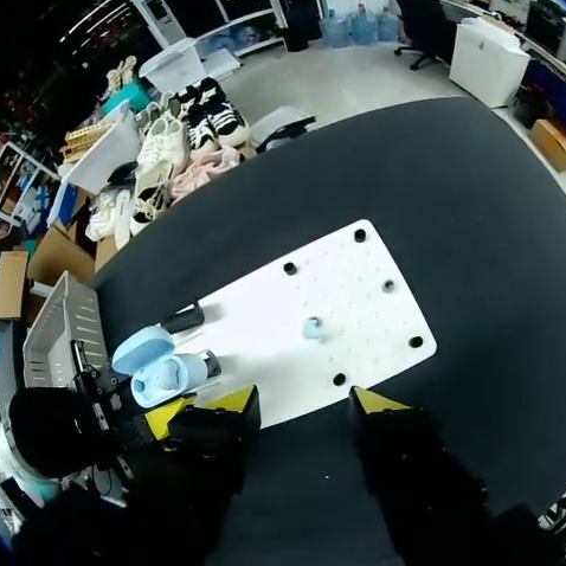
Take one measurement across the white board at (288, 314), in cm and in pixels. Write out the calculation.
Physical size ≈ 15.8 cm
Edge pixels: (265, 266), (331, 402)
Size in the image = √((331 − 265)² + (402 − 266)²) = 151 px
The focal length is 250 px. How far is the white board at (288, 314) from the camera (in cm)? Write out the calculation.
Depth = focal length × physical size ÷ size in the image = 250 × 15.8 ÷ 151 = 26.2 cm
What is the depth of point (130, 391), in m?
0.133
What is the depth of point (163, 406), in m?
0.127
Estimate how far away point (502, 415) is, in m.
0.188
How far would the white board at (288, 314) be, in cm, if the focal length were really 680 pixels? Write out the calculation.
Depth = focal length × physical size ÷ size in the image = 680 × 15.8 ÷ 151 = 71.2 cm
